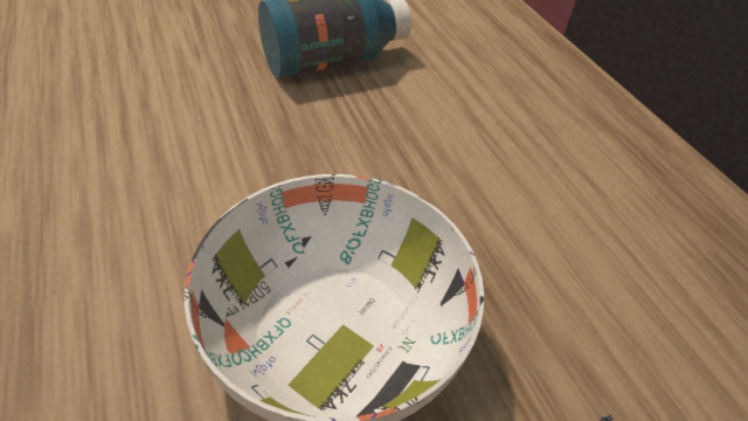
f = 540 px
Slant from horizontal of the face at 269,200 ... 85 degrees
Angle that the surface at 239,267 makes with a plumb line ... 32 degrees
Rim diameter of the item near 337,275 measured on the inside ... 122 mm
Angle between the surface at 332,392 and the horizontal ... 0 degrees
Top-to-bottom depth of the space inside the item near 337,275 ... 46 mm
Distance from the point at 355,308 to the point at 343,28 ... 212 mm
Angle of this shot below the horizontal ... 47 degrees
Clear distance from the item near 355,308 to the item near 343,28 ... 142 mm
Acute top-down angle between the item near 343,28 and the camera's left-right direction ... 24 degrees
